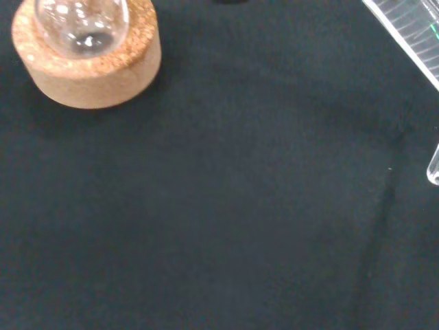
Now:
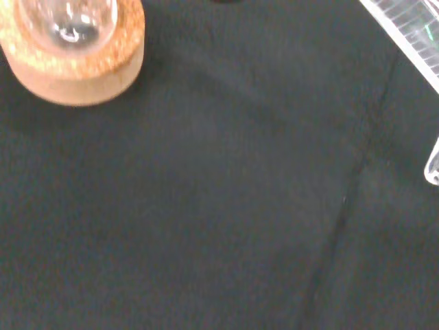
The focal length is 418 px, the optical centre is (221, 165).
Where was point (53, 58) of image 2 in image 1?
[69, 62]
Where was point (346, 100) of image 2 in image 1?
[378, 71]
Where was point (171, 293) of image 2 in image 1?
[206, 284]
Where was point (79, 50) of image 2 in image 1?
[95, 53]
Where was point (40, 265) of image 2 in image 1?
[71, 264]
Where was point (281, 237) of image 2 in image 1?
[322, 217]
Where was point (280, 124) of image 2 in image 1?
[308, 103]
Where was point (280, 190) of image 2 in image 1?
[315, 169]
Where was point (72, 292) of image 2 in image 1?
[103, 289]
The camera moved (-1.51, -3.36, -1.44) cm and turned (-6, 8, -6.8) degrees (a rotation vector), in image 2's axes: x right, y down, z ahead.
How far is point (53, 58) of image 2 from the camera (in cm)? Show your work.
Match in image 1: (69, 62)
Lens distortion: small
Corrected for the turn = (69, 62) rotated by (6, -8, 6.8) degrees = (10, -17)
Shift in y = -17 - 58 = -75 px
Pixels from centre = -17 - 165 = -182 px
Depth = (focal length × move down - pixels from centre × move ahead) / shift = (418 × (-3.36) - (-182) × (-1.44)) / (-75) = (-1404.48 - 262.08) / (-75) = -1666.56 / (-75) = 22.2 cm
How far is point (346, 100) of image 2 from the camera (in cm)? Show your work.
Match in image 1: (378, 71)
Lens distortion: small
Corrected for the turn = (378, 71) rotated by (6, -8, 6.8) degrees = (330, 45)
Shift in y = 45 - 100 = -55 px
Pixels from centre = 45 - 165 = -120 px
Depth = (focal length × move down - pixels from centre × move ahead) / shift = (418 × (-3.36) - (-120) × (-1.44)) / (-55) = (-1404.48 - 172.8) / (-55) = -1577.28 / (-55) = 28.7 cm
